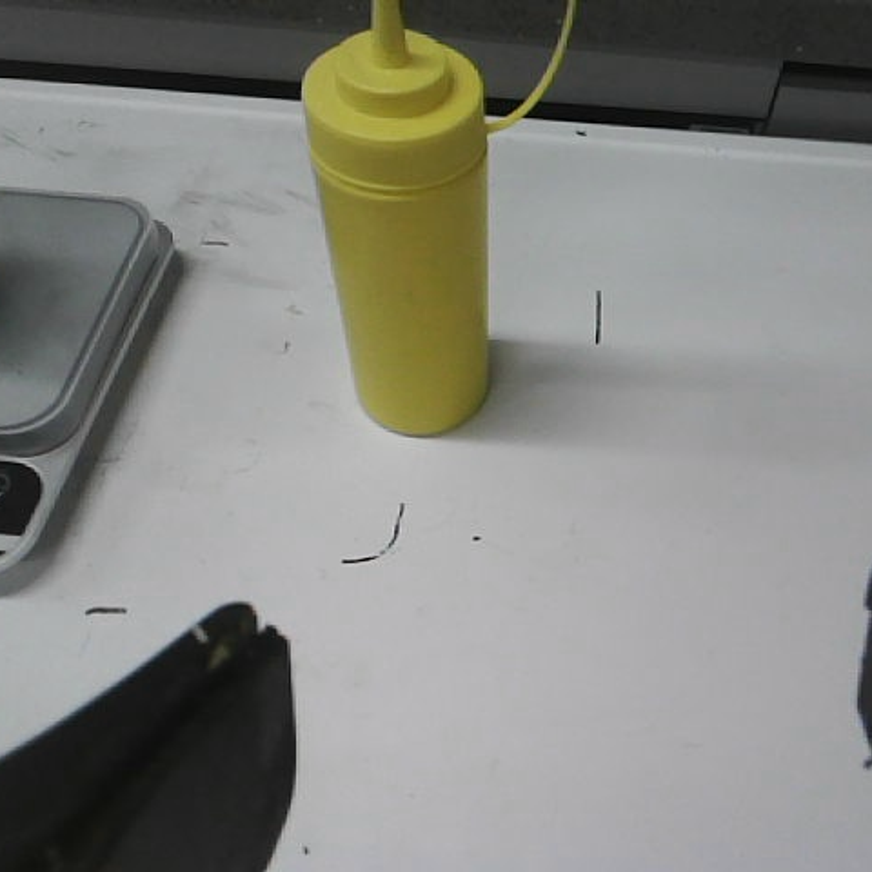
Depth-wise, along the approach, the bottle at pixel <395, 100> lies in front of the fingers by 20.3 centimeters.
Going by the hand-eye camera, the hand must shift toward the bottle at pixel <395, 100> up.
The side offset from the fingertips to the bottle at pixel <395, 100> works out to 5.4 centimeters left.
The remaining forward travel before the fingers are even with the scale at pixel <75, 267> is 31.1 centimeters.
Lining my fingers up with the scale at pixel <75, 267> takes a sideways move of 22.4 centimeters left.
